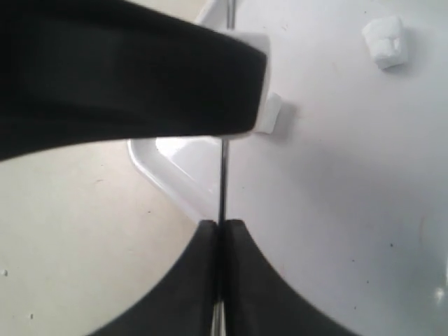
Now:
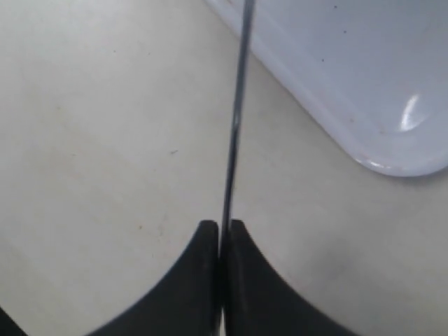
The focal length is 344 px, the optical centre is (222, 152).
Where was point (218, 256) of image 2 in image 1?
on the gripper
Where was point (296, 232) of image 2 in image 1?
out of view
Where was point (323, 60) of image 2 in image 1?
[368, 301]
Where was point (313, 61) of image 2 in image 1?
[359, 303]
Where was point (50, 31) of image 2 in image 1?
[126, 280]
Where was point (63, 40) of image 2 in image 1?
[136, 287]
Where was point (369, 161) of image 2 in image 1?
out of view
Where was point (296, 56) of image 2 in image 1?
[341, 298]
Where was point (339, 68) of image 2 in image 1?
[386, 310]
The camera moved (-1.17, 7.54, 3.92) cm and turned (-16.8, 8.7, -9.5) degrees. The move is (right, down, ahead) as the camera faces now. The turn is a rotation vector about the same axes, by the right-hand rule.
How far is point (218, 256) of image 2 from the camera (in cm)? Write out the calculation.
Same point in image 1: it moves with the camera, so can't triangulate
Depth by eye ≈ 10.3 cm
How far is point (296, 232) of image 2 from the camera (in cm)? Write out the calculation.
Same point in image 1: out of view, so can't triangulate
Depth by eye ≈ 18.0 cm
